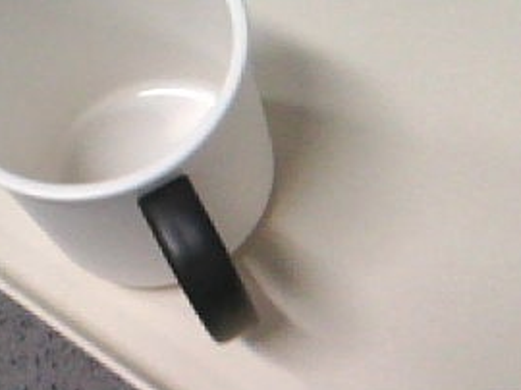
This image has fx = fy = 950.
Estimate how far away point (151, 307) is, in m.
0.332
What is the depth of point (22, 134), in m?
0.320
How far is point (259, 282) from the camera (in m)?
0.328
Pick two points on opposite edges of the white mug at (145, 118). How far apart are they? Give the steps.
Physical size ≈ 8.7 cm
Opposite edges: (43, 228), (244, 13)
Size in pixels = sqrt((244 - 43)^2 + (228 - 13)^2) = 294 px
